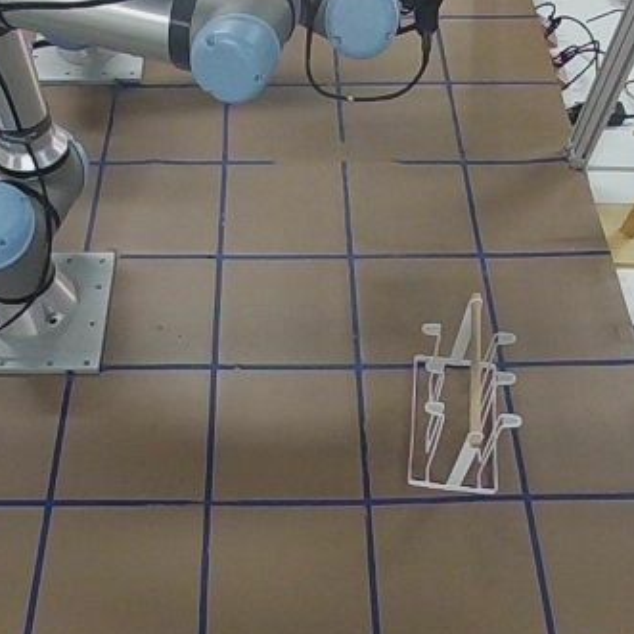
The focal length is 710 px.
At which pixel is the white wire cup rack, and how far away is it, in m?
(454, 424), 1.118 m
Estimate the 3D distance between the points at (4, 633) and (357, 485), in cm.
53.9
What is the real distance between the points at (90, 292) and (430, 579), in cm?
74.3
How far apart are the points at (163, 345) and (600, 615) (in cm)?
78.4
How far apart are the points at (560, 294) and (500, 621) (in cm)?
59.6
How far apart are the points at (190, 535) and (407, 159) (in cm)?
87.0
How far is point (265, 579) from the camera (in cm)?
100.5
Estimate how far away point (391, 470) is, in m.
1.085
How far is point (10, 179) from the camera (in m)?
1.066
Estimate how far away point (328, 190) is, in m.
1.377
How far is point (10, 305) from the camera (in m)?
1.137
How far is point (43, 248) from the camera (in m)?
1.086
